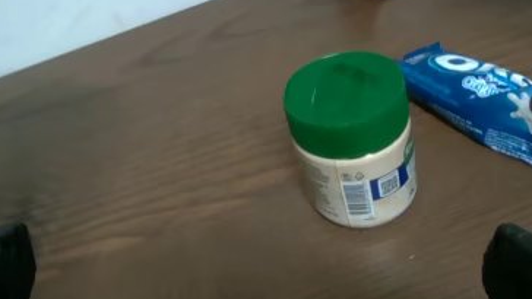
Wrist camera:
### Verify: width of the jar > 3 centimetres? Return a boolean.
True

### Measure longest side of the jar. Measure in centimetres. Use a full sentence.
Tip to tip, the jar measures about 10.1 centimetres.

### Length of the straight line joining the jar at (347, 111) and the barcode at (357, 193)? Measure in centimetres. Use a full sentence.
The jar at (347, 111) and the barcode at (357, 193) sit about 4.9 centimetres from each other.

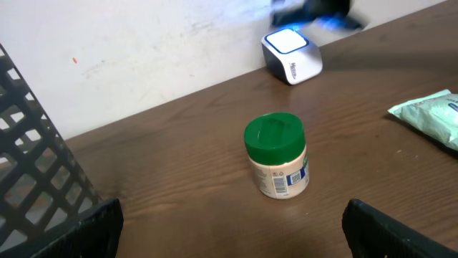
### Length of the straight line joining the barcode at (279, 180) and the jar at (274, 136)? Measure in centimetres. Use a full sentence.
The barcode at (279, 180) and the jar at (274, 136) sit about 5.0 centimetres from each other.

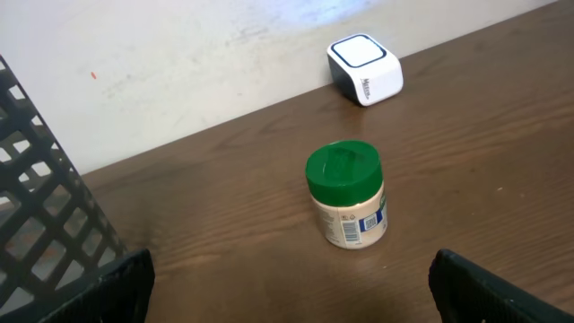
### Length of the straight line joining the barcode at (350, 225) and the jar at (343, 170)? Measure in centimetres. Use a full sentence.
The barcode at (350, 225) and the jar at (343, 170) sit about 5.0 centimetres from each other.

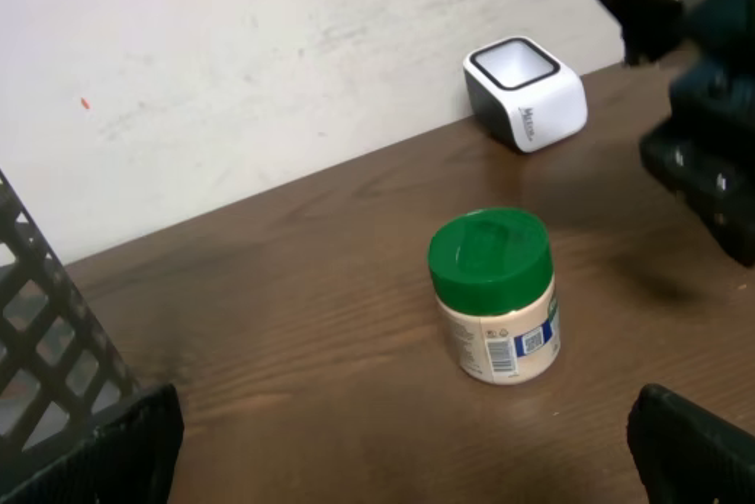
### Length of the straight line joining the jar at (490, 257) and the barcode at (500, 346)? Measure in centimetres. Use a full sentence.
The jar at (490, 257) and the barcode at (500, 346) sit about 5.0 centimetres from each other.

